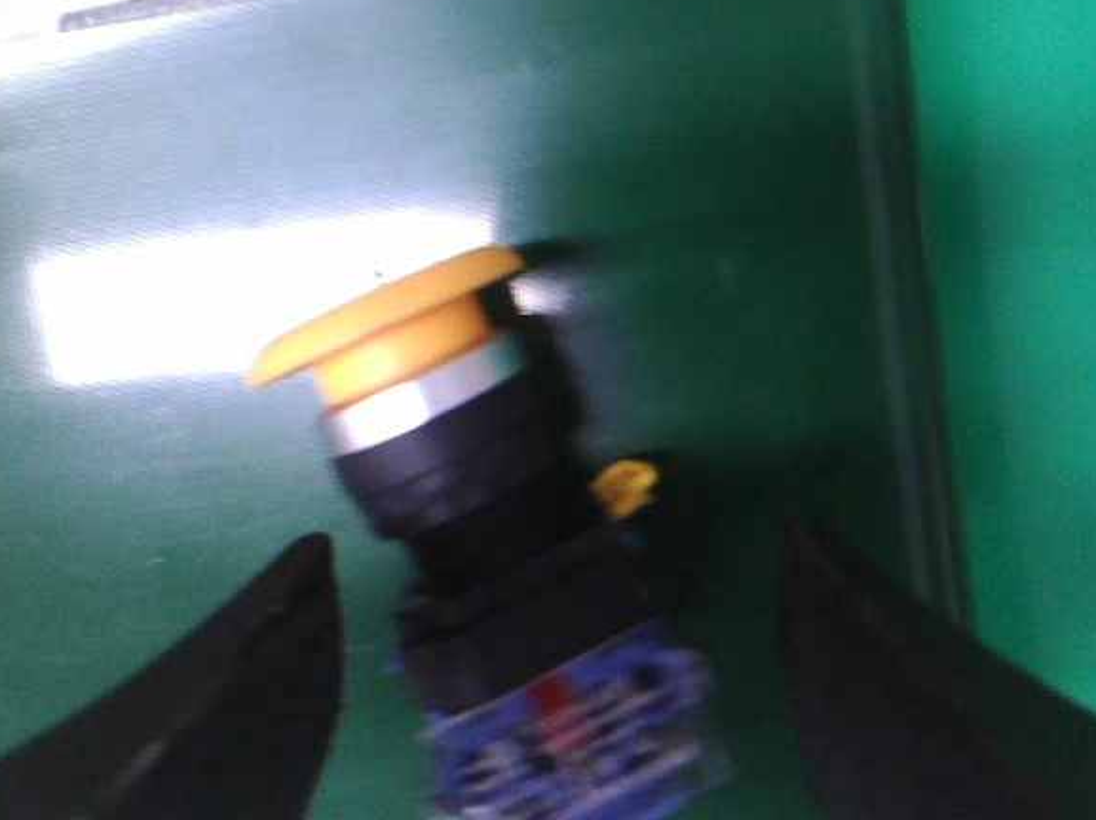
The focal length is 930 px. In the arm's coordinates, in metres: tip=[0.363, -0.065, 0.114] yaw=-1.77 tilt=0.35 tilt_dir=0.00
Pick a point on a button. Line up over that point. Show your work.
Button: at (462, 536)
Going straight down, the gripper lands at: (578, 576)
Offset right in the image ≈ -0.016 m
Offset up in the image ≈ 0.005 m
Image right, in the arm's axes = (cos(yaw), sin(yaw)) = (cos(-1.77), sin(-1.77)) = (-0.198, -0.980)
Image up, in the arm's axes = (-sin(yaw), cos(yaw)) = (0.980, -0.198)
Move = offset right * image right + offset up * image up = -0.016 * (-0.198, -0.980) + 0.005 * (0.980, -0.198) = (0.008, 0.015) m
New position = tip + move = (0.363, -0.065) + (0.008, 0.015) = (0.371, -0.050) m
Length of the move = sqrt(0.008^2 + 0.015^2) = 0.017 m
Lined up before the move (within 0.02 m)? 0.017 < 0.02, so yes
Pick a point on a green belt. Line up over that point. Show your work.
Green belt: at (709, 156)
Going straight down, the gripper lands at: (578, 576)
Offset right in the image ≈ 0.020 m
Offset up in the image ≈ 0.060 m
Image right, in the arm's axes = (cos(yaw), sin(yaw)) = (cos(-1.77), sin(-1.77)) = (-0.198, -0.980)
Image up, in the arm's axes = (-sin(yaw), cos(yaw)) = (0.980, -0.198)
Move = offset right * image right + offset up * image up = 0.020 * (-0.198, -0.980) + 0.060 * (0.980, -0.198) = (0.055, -0.031) m
New position = tip + move = (0.363, -0.065) + (0.055, -0.031) = (0.418, -0.096) m
Length of the move = sqrt(0.055^2 + (-0.031)^2) = 0.063 m
Lined up before the move (within 0.02 m)? 0.063 >= 0.02, so no
